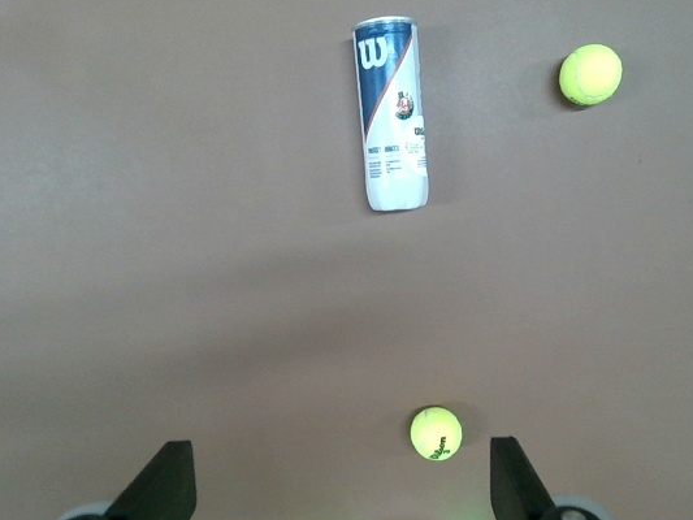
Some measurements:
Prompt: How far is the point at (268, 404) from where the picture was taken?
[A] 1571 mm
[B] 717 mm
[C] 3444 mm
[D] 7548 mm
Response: [B] 717 mm

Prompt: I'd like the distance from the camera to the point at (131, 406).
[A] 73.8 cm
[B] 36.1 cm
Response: [A] 73.8 cm

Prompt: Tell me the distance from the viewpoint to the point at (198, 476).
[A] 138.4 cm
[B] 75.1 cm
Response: [B] 75.1 cm

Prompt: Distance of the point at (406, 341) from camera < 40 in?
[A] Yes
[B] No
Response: [A] Yes

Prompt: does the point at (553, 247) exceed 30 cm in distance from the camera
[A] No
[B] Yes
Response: [B] Yes

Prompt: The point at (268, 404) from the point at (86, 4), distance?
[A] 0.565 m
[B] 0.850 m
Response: [A] 0.565 m

